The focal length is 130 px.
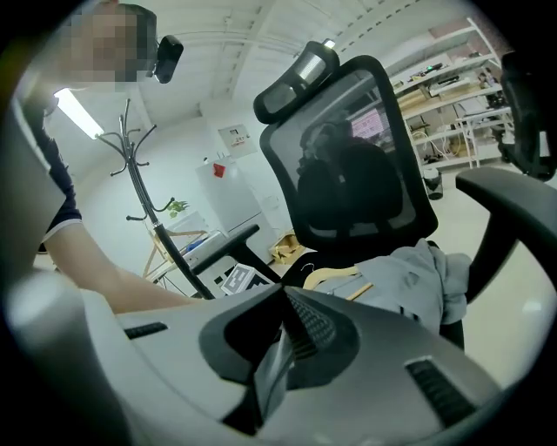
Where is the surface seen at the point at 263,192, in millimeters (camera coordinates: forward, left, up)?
(2011, 265, 452)

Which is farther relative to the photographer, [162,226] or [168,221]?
[168,221]

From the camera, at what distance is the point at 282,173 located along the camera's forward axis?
19.04 inches

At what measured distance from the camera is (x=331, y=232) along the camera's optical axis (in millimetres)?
441

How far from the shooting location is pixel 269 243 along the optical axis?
168.0 cm

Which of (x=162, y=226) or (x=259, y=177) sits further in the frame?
(x=259, y=177)

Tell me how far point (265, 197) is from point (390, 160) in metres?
1.847

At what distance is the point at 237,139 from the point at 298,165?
1.943m

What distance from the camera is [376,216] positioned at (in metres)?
0.328

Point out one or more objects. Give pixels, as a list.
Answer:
- black coat rack (144, 201)

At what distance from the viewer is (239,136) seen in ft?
6.123

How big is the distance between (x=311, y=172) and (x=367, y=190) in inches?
7.24

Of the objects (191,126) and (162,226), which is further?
(191,126)

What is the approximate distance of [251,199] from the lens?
1574 millimetres

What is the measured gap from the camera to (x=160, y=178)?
1.479 m

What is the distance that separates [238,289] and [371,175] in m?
0.407

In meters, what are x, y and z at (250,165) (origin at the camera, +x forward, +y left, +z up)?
(1.934, 0.469, 0.875)

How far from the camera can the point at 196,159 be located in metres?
1.723
